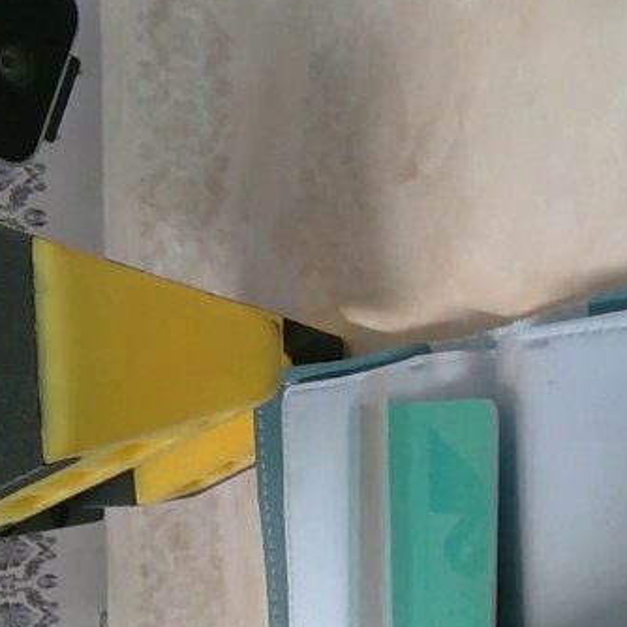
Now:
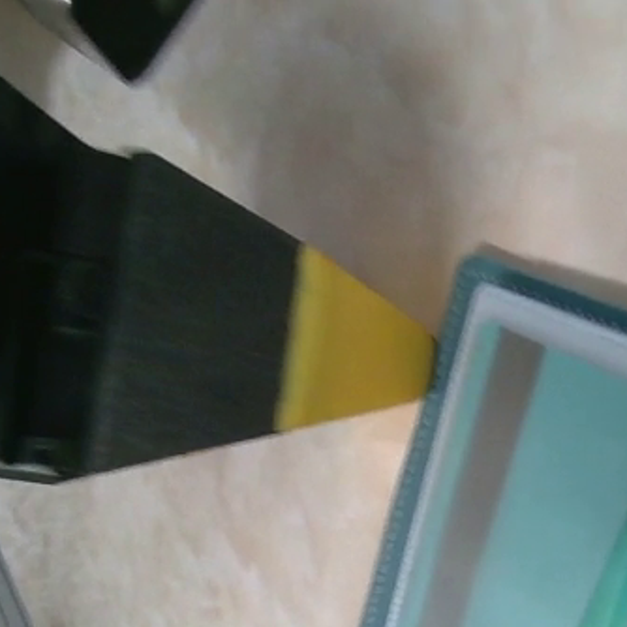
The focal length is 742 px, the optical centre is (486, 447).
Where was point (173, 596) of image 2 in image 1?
out of view
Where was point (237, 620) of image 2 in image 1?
out of view
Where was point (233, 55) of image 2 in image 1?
[203, 248]
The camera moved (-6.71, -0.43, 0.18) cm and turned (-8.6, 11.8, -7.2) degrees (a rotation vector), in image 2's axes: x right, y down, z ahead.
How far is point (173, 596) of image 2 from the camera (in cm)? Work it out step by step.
In image 1: out of view, so can't triangulate
Depth by eye ~ 28.6 cm
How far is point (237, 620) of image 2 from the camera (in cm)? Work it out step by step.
In image 1: out of view, so can't triangulate
Depth by eye ~ 24.9 cm
